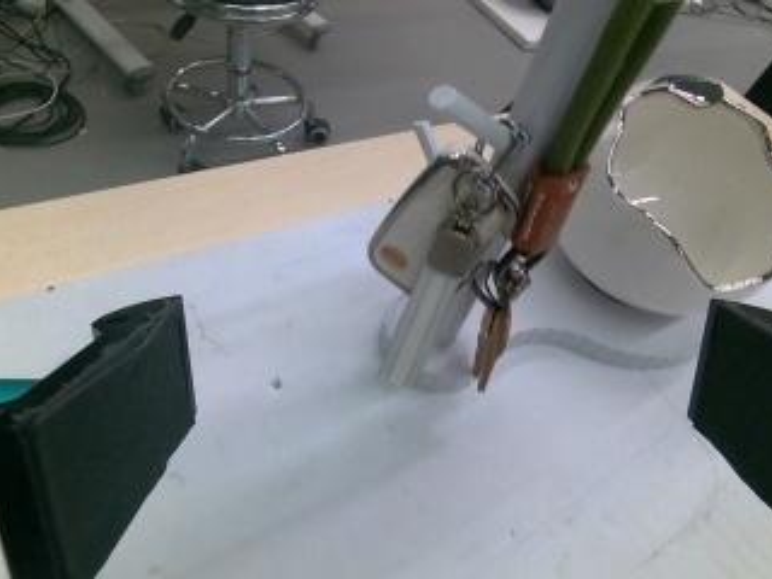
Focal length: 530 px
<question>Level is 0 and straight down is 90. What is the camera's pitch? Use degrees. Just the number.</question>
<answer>51</answer>
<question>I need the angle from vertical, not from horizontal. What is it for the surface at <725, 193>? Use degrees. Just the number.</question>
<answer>12</answer>
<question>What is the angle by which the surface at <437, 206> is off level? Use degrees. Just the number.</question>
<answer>83</answer>
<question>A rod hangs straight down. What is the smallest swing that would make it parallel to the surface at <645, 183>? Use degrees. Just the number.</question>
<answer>9</answer>
